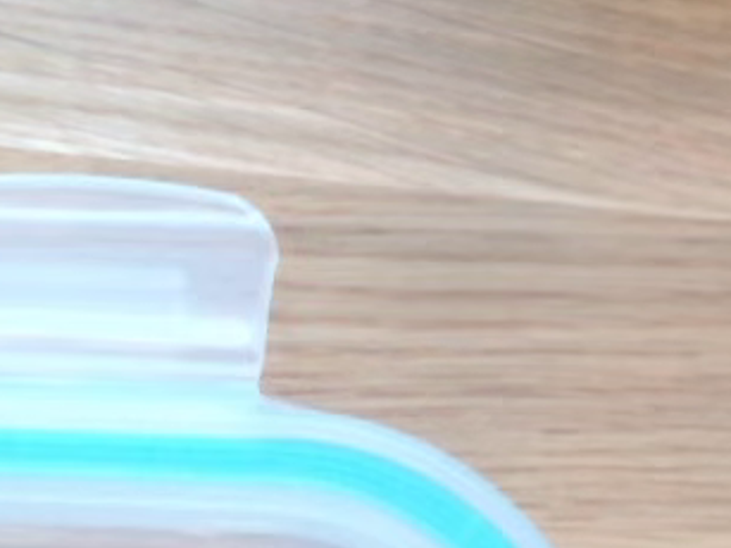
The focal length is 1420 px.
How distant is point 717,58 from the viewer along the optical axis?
229 millimetres

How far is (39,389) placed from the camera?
0.702ft

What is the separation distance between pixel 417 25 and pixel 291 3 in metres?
0.020

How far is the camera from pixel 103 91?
8.66 inches

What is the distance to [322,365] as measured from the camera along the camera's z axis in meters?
0.221

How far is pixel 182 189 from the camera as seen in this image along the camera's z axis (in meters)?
0.220

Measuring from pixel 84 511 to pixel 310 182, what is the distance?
0.199 feet

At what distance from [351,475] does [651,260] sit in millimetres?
58

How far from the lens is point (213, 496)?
21.6 centimetres

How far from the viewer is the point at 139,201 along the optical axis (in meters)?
0.219

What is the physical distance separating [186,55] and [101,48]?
0.043 feet

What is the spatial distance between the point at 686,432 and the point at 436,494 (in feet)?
0.135

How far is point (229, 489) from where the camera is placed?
0.709 feet

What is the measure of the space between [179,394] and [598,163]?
75 millimetres

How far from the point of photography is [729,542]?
0.739 ft

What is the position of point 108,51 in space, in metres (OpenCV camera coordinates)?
(-0.039, -0.034, 0.220)

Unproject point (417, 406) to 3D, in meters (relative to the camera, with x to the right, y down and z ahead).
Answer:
(0.008, 0.021, 0.222)

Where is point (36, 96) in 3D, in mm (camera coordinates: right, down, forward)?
(-50, -27, 219)
